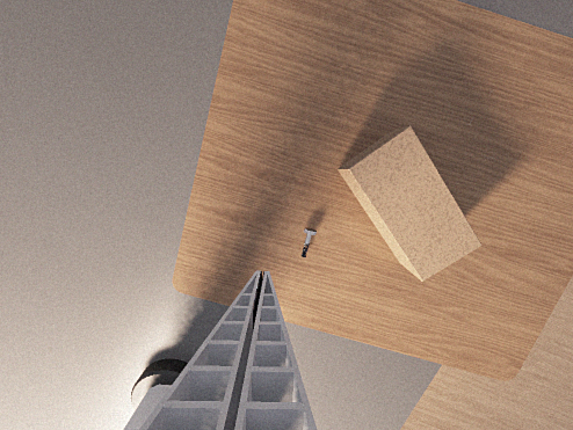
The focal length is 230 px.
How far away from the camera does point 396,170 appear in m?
0.207

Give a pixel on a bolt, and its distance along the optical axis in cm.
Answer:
[307, 240], 25.7 cm

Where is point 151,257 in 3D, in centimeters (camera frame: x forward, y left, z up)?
(27.3, 16.0, -5.1)

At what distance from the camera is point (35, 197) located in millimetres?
260

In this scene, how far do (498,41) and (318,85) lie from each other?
178mm

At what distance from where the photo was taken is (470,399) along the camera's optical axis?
1149 mm

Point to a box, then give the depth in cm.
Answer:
(410,203), 21.3 cm

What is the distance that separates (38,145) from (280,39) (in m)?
0.282

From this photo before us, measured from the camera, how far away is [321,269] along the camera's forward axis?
27.4 cm

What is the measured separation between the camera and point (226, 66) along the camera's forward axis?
0.233m

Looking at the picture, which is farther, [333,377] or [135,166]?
[333,377]

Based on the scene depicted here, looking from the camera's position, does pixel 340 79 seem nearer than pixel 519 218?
Yes

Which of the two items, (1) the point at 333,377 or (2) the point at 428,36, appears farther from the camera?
(1) the point at 333,377

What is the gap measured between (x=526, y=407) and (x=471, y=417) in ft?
0.849

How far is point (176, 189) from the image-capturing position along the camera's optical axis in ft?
0.844

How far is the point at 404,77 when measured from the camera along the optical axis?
0.769 ft

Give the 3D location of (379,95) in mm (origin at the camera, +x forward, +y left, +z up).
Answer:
(238, -95, 122)

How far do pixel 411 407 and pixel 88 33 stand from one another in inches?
22.49

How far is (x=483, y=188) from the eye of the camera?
25.6cm
